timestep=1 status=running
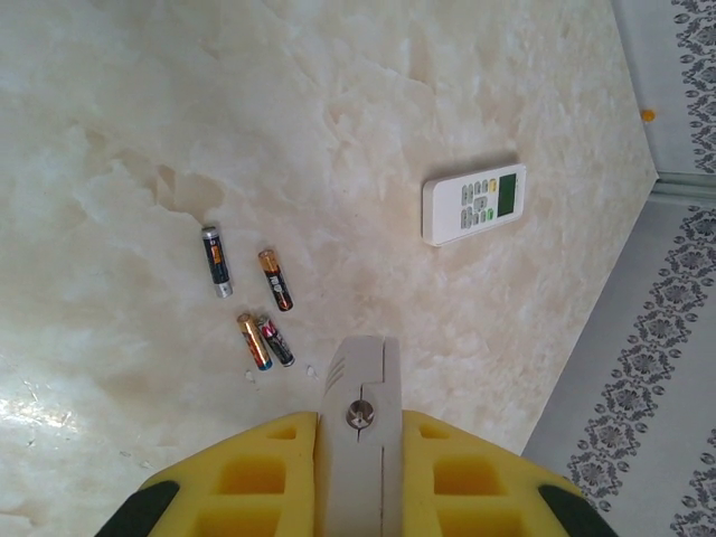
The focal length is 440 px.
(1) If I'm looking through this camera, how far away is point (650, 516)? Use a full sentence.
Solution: Measured from the camera, point (650, 516) is 56.3 centimetres away.
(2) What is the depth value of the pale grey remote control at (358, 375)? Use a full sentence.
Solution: The distance between the camera and the pale grey remote control at (358, 375) comes out to 8.7 centimetres.
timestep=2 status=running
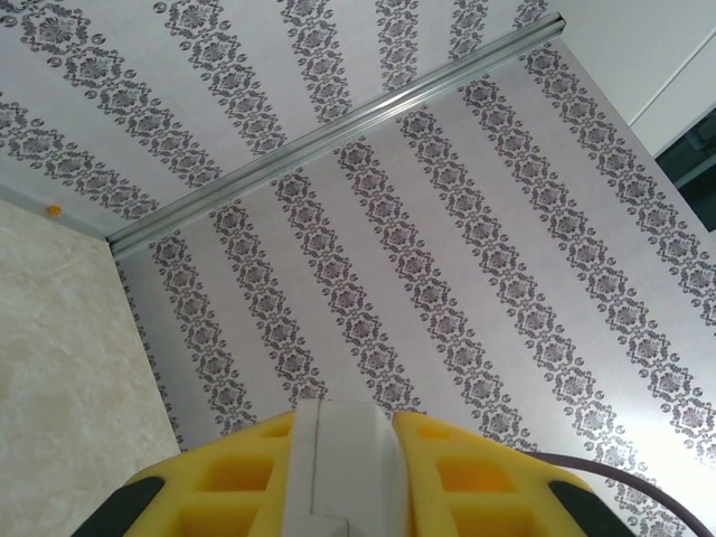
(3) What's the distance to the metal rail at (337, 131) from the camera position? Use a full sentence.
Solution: The depth of the metal rail at (337, 131) is 83.2 centimetres.
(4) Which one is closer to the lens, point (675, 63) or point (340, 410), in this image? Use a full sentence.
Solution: Measured from the camera, the closer of point (675, 63) and point (340, 410) is point (340, 410).
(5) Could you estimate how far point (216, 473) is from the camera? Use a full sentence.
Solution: From where the picture was taken, point (216, 473) is about 7.1 centimetres away.
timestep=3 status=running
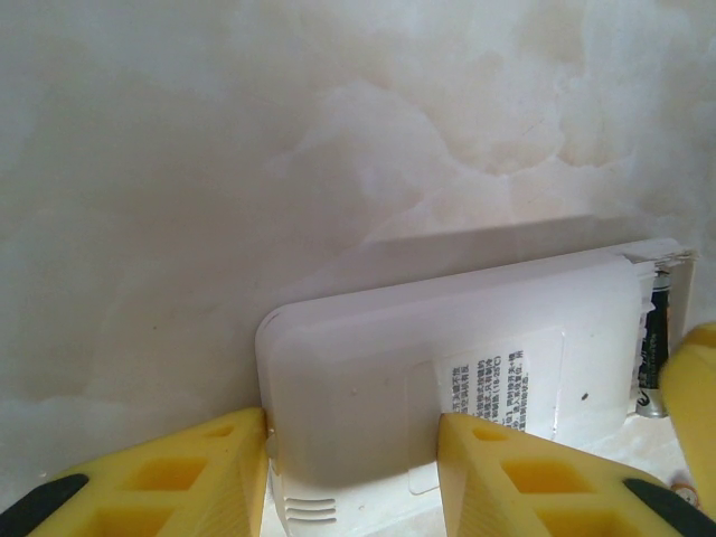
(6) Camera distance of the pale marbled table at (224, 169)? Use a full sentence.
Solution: The range from the camera to the pale marbled table at (224, 169) is 8.2 centimetres.
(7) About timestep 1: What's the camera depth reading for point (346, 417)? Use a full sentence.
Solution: Point (346, 417) is at a depth of 7.9 centimetres.
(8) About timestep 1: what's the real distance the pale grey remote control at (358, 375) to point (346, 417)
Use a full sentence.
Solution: The estimated distance from point (346, 417) to the pale grey remote control at (358, 375) is 1.0 centimetres.
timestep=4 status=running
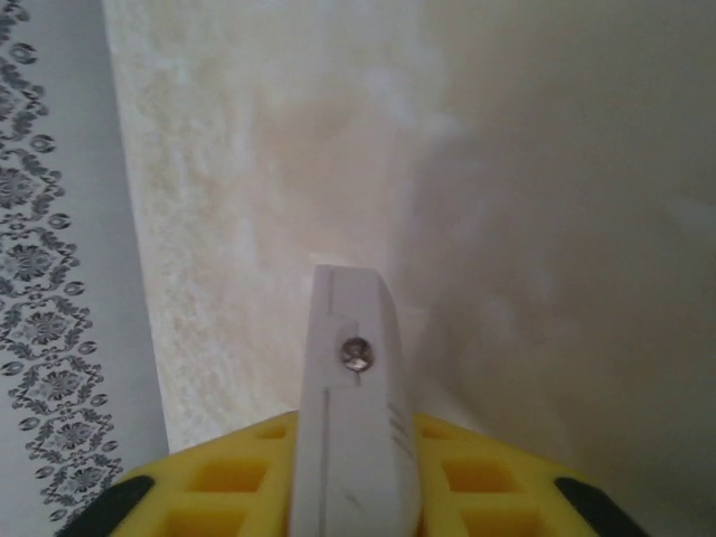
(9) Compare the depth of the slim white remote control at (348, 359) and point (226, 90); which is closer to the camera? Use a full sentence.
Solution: Comparing the slim white remote control at (348, 359) with point (226, 90), the nearer to the camera is the slim white remote control at (348, 359).
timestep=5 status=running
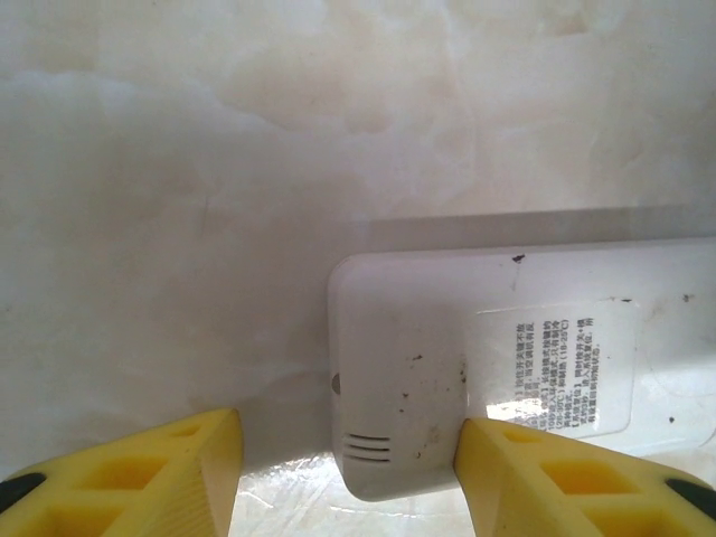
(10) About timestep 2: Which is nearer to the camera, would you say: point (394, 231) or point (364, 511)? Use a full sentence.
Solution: Of point (394, 231) and point (364, 511), the one in front from the camera's view is point (364, 511).
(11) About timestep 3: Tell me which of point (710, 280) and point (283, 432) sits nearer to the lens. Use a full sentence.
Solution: Between point (710, 280) and point (283, 432), the one closer to the camera is point (283, 432).
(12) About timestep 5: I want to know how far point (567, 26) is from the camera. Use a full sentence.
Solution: The distance between the lens and point (567, 26) is 10.4 centimetres.
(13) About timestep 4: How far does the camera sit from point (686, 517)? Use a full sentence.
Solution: From the look of it, point (686, 517) is 6.7 centimetres from the camera.
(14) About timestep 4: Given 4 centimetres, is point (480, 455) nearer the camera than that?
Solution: No
